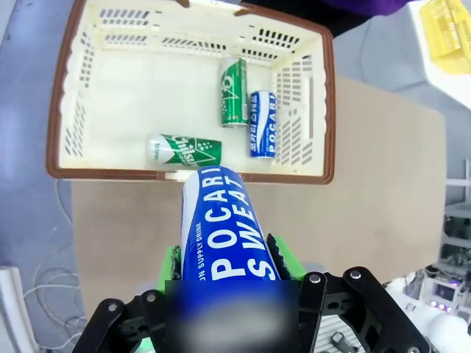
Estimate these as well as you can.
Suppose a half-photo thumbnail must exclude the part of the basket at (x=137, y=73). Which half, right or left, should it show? Right.
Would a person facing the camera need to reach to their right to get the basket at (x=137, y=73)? Yes.
